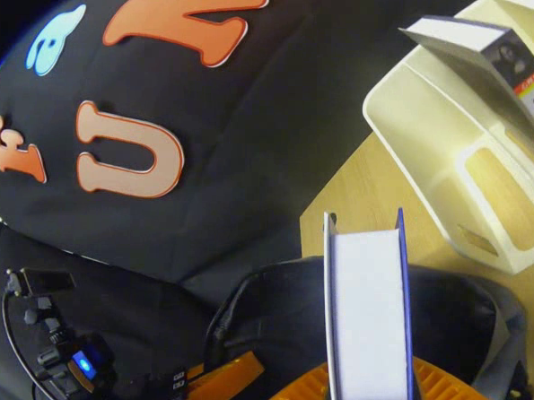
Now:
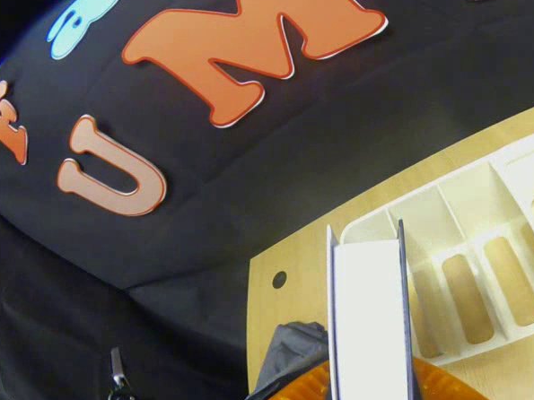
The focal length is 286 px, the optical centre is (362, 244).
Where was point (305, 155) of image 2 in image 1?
[315, 76]
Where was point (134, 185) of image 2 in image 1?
[151, 157]
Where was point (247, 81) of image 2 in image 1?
[226, 19]
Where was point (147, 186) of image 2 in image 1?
[164, 154]
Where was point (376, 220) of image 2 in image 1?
[399, 84]
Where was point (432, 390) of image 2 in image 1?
on the gripper
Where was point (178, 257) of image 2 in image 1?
[221, 230]
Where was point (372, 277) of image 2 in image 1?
moved
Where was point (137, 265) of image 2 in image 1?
[182, 249]
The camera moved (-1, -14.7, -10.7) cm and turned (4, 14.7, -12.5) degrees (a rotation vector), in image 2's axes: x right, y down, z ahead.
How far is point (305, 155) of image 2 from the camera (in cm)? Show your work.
Match in image 1: (315, 76)
Lens distortion: too large to triangulate
Estimated depth ≈ 55.7 cm
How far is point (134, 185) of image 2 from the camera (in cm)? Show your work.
Match in image 1: (151, 157)
Lens distortion: too large to triangulate
Estimated depth ≈ 48.0 cm
